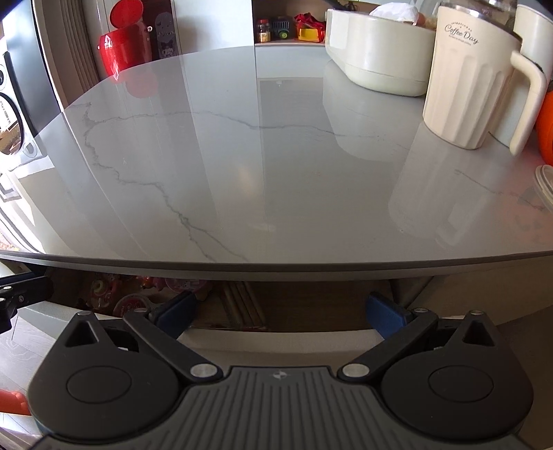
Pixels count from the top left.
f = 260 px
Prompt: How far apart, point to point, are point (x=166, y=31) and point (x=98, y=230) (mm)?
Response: Estimated: 1696 mm.

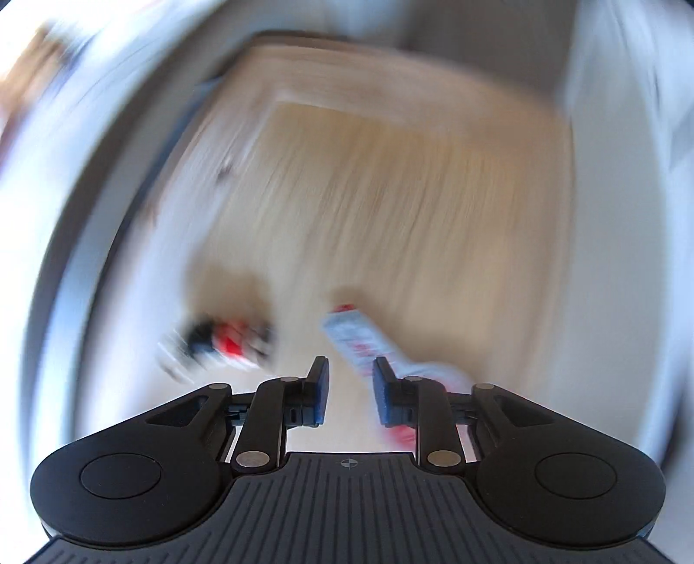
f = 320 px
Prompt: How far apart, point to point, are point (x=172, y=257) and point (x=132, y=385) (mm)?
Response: Estimated: 95 mm.

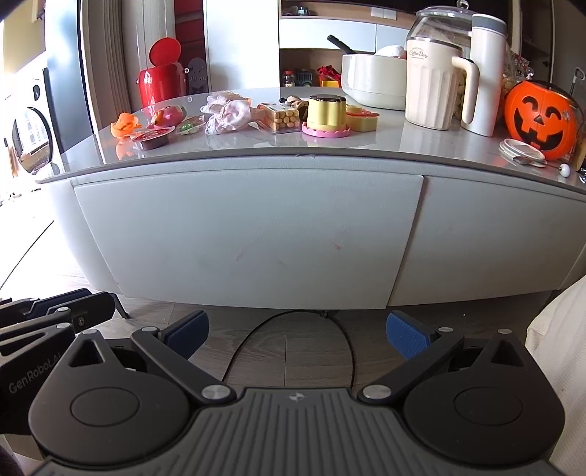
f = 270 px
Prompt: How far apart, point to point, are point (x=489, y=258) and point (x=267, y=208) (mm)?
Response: Estimated: 327 mm.

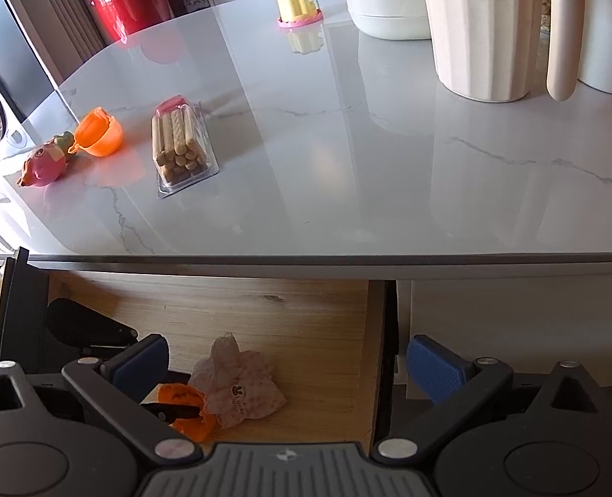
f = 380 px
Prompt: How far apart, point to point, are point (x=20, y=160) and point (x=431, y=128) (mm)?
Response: Estimated: 467 mm.

